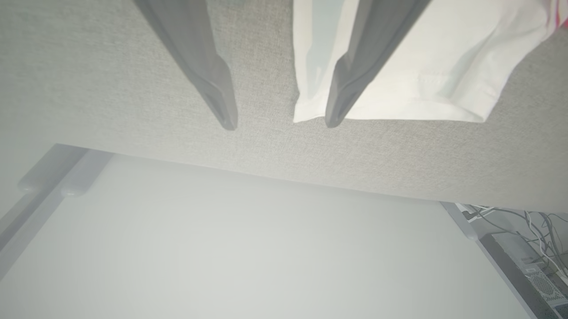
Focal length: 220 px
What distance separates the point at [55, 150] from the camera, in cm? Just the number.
38.1

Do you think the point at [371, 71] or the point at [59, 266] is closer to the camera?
point at [371, 71]

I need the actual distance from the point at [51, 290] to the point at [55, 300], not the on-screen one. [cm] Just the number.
1.5

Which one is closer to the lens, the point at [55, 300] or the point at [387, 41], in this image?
point at [387, 41]

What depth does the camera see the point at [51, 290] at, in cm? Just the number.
25.2

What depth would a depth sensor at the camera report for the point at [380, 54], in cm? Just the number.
6.5

